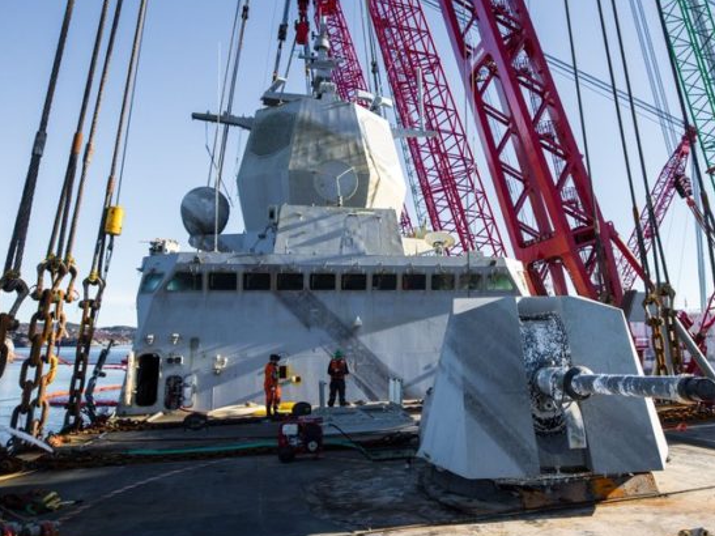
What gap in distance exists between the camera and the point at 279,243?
13558 mm

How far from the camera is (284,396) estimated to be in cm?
1234

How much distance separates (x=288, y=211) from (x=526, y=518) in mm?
10404

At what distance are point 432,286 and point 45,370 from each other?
25.9 ft

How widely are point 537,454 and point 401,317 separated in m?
8.29

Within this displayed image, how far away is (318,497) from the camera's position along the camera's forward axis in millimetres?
5344

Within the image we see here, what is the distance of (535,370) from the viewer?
4848mm

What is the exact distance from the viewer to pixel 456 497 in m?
4.89

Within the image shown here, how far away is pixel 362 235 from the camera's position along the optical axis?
555 inches

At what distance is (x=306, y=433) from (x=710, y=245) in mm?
6589

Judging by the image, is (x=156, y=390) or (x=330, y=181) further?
(x=330, y=181)

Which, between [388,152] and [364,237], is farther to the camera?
[388,152]

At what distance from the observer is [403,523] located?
4444 mm

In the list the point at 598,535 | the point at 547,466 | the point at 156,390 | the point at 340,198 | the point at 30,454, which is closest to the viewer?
the point at 598,535

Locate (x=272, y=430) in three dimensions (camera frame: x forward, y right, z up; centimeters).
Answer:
(939, -118, -240)

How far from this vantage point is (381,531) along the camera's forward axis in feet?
14.1

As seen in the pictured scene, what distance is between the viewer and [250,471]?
6584 mm

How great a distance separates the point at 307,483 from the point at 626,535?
10.0 feet

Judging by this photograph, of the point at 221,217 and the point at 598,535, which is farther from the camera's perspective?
the point at 221,217

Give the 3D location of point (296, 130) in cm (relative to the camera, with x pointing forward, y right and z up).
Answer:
(1601, -148, 360)

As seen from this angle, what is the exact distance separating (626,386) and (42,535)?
13.2 ft

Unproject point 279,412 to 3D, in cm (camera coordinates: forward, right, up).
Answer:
(1092, -126, -248)

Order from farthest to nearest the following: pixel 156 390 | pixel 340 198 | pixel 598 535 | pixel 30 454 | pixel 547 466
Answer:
pixel 340 198 > pixel 156 390 > pixel 30 454 > pixel 547 466 > pixel 598 535
